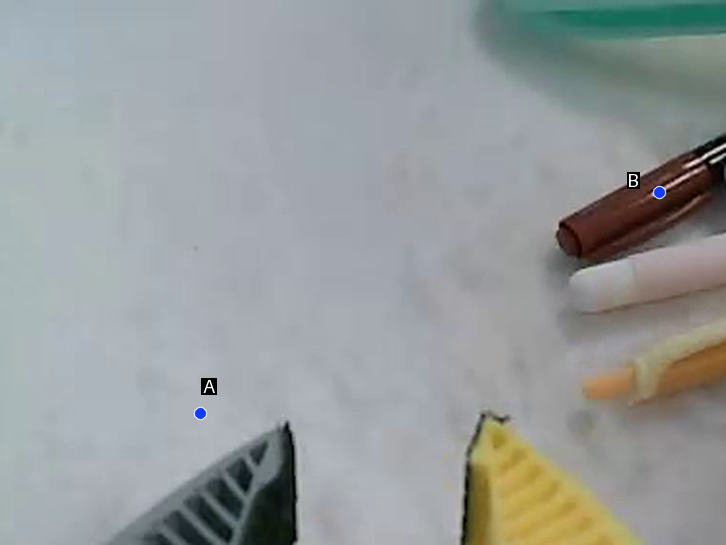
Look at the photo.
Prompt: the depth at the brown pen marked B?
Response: That's 21.8 cm.

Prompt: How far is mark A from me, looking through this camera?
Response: Maybe 22.3 cm.

